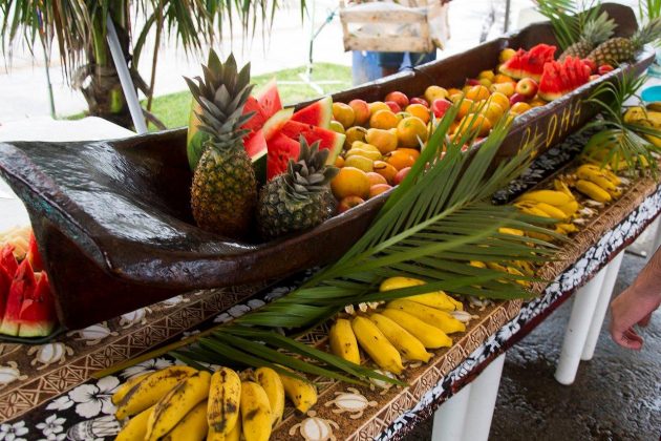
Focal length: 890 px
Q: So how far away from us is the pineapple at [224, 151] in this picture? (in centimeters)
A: 138cm
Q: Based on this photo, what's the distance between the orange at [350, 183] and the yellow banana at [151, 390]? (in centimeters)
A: 56cm
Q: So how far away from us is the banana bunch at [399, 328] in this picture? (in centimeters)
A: 141cm
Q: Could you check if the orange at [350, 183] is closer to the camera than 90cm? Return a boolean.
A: False
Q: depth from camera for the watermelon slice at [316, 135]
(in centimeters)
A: 164cm
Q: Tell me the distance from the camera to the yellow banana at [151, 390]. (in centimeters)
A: 126cm
